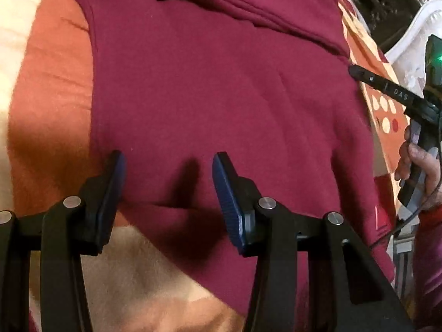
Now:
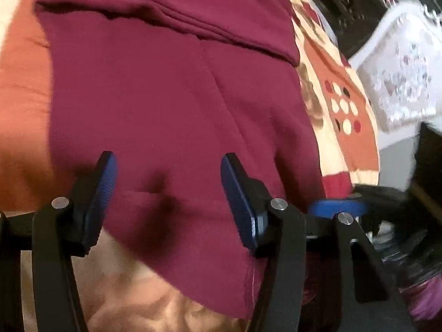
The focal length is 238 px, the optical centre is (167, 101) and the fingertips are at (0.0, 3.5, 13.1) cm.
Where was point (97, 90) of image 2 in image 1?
[149, 81]
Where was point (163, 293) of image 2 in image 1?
[217, 313]
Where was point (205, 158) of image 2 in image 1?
[268, 156]
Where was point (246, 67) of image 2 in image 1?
[303, 60]
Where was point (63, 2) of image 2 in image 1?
out of view
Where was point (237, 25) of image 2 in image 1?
[291, 13]
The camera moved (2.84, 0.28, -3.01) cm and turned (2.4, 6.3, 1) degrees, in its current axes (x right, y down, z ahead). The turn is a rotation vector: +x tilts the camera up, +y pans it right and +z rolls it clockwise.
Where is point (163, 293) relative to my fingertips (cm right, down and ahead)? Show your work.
In image 1: (217, 313)
Lens distortion: too large to triangulate
Depth ≈ 14.1 cm
Right of the camera ≈ -0.3 cm
Down from the camera ≈ 14.9 cm
From the fingertips = (right, down, depth) - fingertips = (-0.3, 14.9, 14.1) - (0.0, 3.5, 13.1) = (-0.3, 11.4, 1.0) cm
If I closed now, would that point be between the fingertips? no
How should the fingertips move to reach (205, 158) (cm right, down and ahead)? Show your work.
In image 1: (268, 156)
Lens distortion: too large to triangulate
Depth ≈ 20.6 cm
Right of the camera = (x - centre x) × depth / focal length = (205 - 167) × 20.6 / 238 = 3.3 cm
Down from the camera = (y - centre y) × depth / focal length = (158 - 101) × 20.6 / 238 = 4.9 cm
From the fingertips = (right, down, depth) - fingertips = (3.3, 4.9, 20.6) - (0.0, 3.5, 13.1) = (3.3, 1.4, 7.5) cm
If I closed now, would that point be between the fingertips? no
